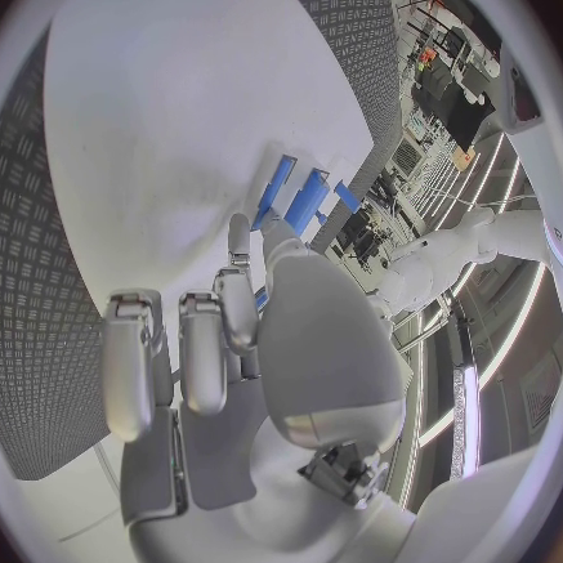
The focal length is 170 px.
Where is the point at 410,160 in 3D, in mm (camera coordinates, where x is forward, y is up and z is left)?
(1875, 1359, -1872)

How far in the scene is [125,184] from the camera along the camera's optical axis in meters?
0.05

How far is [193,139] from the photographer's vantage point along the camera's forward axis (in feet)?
0.20

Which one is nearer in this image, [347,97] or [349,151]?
[347,97]

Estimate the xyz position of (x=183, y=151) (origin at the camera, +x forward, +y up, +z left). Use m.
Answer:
(0.061, 0.046, 0.043)

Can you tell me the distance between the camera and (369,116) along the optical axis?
17.4cm

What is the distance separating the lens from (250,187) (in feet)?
0.37

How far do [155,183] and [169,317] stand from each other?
4.63 inches

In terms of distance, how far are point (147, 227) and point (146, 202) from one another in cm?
1.3

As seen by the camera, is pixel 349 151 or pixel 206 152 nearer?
pixel 206 152

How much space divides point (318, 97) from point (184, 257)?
0.433ft

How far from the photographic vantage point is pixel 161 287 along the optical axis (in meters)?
0.11

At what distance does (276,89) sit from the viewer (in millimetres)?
70

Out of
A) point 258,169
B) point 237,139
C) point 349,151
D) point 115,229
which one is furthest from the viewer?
point 349,151

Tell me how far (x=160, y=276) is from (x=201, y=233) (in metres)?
0.04

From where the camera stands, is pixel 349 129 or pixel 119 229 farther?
pixel 349 129

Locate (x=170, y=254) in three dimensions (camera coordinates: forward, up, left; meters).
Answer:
(0.098, 0.014, 0.071)

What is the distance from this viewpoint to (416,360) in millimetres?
2030

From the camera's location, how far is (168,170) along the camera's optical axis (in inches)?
2.41

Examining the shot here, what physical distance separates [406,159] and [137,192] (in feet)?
9.78

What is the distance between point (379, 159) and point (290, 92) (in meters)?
0.43

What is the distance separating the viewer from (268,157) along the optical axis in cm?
10.4

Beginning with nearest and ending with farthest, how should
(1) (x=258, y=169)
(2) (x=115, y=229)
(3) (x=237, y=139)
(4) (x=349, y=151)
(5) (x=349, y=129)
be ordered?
(2) (x=115, y=229) → (3) (x=237, y=139) → (1) (x=258, y=169) → (5) (x=349, y=129) → (4) (x=349, y=151)
